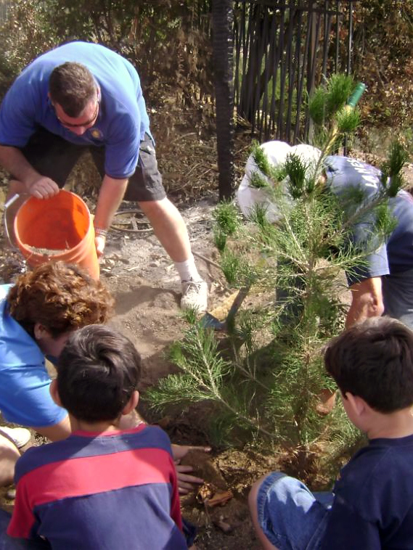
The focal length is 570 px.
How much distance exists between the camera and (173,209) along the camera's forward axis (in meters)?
3.29

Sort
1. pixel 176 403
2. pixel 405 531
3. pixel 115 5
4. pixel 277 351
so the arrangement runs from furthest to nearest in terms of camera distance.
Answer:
pixel 115 5 → pixel 176 403 → pixel 277 351 → pixel 405 531

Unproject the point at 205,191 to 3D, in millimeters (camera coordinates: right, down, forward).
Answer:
(-6, -706, 4816)

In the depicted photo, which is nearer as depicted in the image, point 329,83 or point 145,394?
point 329,83

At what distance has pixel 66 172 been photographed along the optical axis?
124 inches

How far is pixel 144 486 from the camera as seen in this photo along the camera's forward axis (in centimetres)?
150

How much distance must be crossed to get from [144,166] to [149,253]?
1049 mm

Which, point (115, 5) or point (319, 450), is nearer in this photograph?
point (319, 450)

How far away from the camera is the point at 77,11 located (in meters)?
4.58

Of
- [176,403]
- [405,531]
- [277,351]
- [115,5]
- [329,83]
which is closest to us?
[405,531]

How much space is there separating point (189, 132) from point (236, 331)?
3.38 meters

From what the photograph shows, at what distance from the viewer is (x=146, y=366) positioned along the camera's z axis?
3020 mm

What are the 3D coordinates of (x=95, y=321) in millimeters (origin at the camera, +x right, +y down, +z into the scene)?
(-384, 159, 1958)

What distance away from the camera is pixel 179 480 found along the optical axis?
229cm

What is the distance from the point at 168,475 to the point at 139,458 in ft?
0.34

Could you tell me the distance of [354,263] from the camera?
6.16 feet

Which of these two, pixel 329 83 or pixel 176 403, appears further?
pixel 176 403

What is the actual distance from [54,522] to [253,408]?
1095mm

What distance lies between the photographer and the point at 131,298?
11.6 feet

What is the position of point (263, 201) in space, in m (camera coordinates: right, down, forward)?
(0.21, -0.27, 2.11)

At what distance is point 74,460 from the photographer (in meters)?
1.48

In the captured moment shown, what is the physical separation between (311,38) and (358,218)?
11.2 feet

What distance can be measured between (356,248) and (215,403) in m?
0.80
